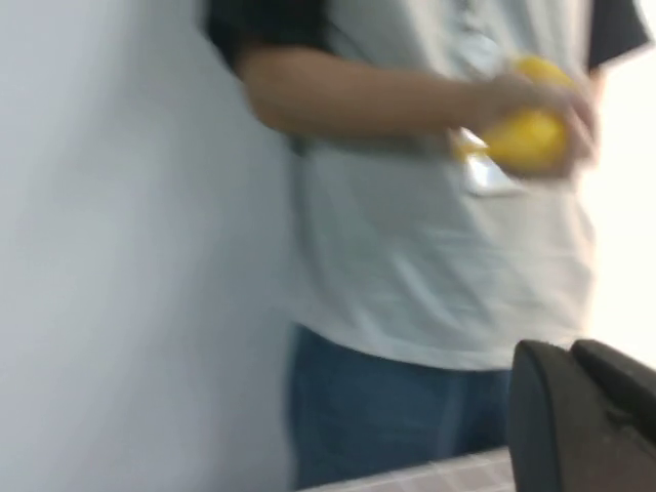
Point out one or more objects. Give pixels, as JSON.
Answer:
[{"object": "person", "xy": [431, 257]}, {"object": "banana", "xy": [528, 138]}]

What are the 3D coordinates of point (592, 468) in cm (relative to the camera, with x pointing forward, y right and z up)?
(6.9, 2.9, -2.3)

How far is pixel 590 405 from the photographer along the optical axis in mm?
86

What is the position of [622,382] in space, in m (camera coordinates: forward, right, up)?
(0.092, 0.044, -0.018)

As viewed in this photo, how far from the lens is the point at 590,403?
87 millimetres

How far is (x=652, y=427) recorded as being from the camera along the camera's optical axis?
0.080 meters

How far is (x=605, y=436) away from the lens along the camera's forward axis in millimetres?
78

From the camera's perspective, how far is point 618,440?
7.8 centimetres

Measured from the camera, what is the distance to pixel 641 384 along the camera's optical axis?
0.092 meters

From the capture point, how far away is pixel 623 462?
0.231 feet

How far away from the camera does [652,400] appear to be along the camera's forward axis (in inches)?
3.39
